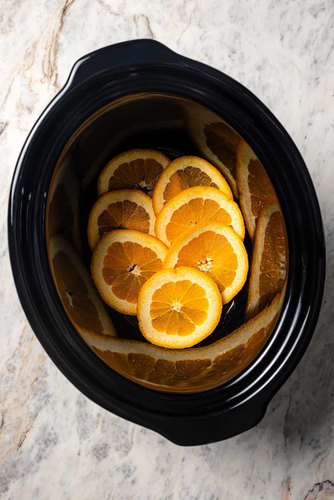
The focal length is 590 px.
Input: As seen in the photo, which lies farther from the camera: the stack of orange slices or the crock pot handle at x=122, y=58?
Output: the stack of orange slices
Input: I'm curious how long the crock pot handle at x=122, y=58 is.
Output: 9.5 cm
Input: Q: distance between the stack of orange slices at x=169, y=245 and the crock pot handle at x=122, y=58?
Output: 19.5 cm
